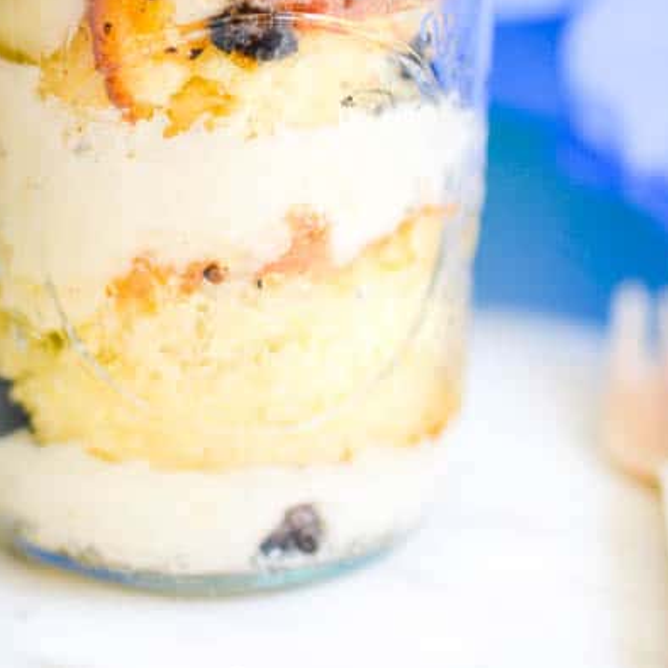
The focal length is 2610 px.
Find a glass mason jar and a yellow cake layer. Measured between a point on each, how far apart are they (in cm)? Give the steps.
Glass mason jar: at (212, 117), depth: about 29.8 cm
Yellow cake layer: at (244, 353), depth: about 30.4 cm
Offset in the image plane: about 2.8 cm
Depth offset = 30.4 - 29.8 = 0.6 cm
Distance = sqrt(offset in the image plane^2 + depth offset^2) = sqrt(2.8^2 + 0.6^2) = 2.9 cm
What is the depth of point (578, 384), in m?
0.384
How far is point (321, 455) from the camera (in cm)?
31.1
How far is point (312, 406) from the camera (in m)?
0.309
